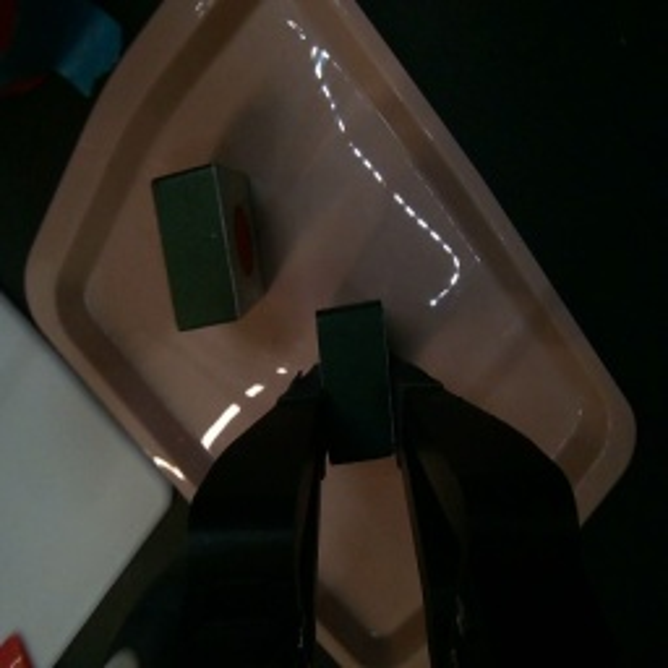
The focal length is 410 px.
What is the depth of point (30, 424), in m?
0.174
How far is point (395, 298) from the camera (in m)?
0.162
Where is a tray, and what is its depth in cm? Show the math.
Position in the image: (361, 191)
Endpoints: (133, 435), (481, 183)
Size in the image = sqrt((481 - 133)**2 + (435 - 183)**2) = 430 px
Physical size ~ 15.3 cm
Depth = focal length * physical size / size in the image = 410 * 15.3 / 430 = 14.6 cm
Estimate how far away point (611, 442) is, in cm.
16.1
